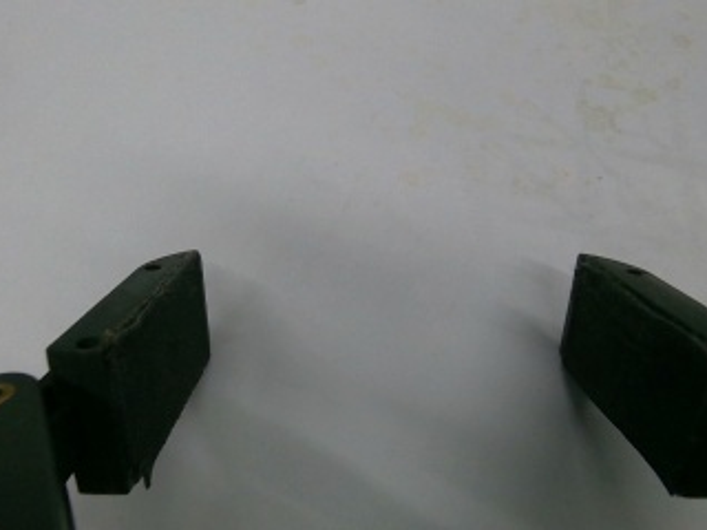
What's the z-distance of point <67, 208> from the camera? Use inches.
4.6 inches
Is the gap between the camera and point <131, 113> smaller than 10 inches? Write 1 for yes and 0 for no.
1
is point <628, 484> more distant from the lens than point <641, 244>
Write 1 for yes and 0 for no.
0
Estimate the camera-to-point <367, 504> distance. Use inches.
3.5 inches
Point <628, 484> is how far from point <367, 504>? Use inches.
2.0 inches
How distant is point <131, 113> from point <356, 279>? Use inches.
3.1 inches
